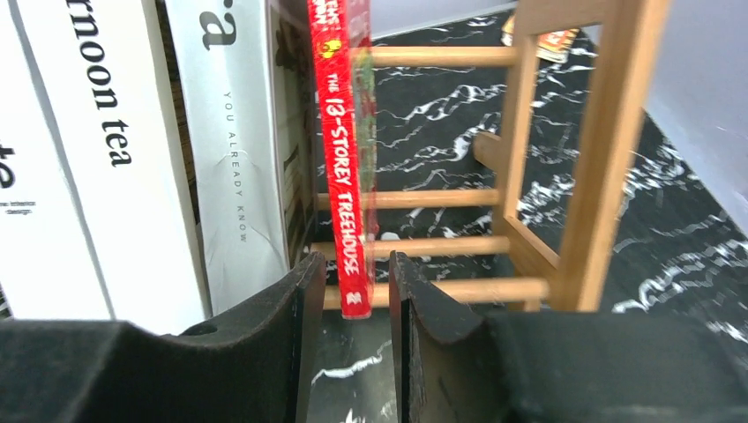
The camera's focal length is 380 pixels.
Suppose the red book at 347,184 stays put and the white book at 94,39 is blown away from it. Would the white book at 94,39 drift to the right in the photo? Answer: no
With a barrier placed midway between the red book at 347,184 and the white book at 94,39, which side of it in the image, right or left, would the arm reach to grab the red book at 347,184? Answer: right
